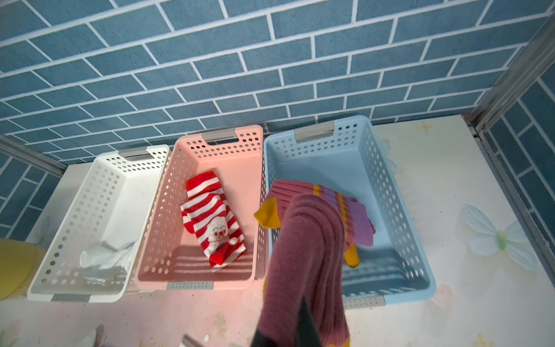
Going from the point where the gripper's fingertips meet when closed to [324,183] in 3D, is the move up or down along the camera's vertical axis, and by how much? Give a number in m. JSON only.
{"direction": "up", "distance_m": 0.042}

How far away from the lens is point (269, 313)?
7.2 centimetres

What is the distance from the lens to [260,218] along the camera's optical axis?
0.951 ft

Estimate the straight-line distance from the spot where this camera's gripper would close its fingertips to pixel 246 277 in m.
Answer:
0.25

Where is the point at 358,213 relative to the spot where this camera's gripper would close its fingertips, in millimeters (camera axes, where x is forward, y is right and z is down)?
(246, 138, 5)

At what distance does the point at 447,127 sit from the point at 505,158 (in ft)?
0.42

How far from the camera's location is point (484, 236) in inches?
13.16

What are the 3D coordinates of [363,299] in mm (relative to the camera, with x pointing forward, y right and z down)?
(255, 110, 146)

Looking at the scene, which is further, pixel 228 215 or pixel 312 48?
pixel 228 215

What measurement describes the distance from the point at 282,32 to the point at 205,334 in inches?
19.86

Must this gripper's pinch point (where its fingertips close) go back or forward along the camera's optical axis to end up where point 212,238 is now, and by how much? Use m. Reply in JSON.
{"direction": "forward", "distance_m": 0.250}

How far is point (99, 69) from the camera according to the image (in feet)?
1.21

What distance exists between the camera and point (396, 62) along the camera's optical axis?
351 millimetres

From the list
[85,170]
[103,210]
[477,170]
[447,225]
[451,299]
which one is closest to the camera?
[451,299]

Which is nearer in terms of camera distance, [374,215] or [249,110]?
[374,215]

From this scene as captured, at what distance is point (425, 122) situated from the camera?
44.8cm

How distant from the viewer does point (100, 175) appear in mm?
478

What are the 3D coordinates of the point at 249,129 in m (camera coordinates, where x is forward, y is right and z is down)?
(0.434, -0.066, -0.103)

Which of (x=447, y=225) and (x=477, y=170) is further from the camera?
(x=477, y=170)

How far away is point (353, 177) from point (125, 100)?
523mm

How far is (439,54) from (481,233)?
299mm

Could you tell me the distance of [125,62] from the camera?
0.36m

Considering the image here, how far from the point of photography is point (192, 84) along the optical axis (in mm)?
397

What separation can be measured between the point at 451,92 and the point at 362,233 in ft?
1.13

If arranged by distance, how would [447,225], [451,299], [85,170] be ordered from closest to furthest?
[451,299] → [447,225] → [85,170]

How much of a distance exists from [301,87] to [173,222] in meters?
0.38

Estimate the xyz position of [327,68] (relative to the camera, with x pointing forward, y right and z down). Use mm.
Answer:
(373, 93, -198)
